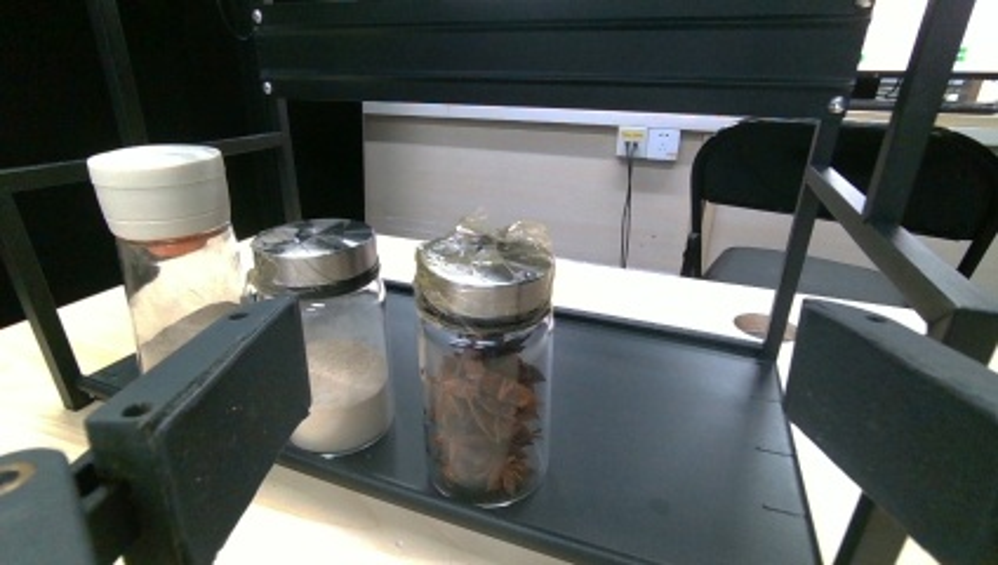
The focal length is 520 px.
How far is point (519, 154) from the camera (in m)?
1.817
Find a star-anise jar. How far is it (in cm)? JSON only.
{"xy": [486, 363], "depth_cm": 22.3}
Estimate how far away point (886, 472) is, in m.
0.075
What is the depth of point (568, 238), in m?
1.854
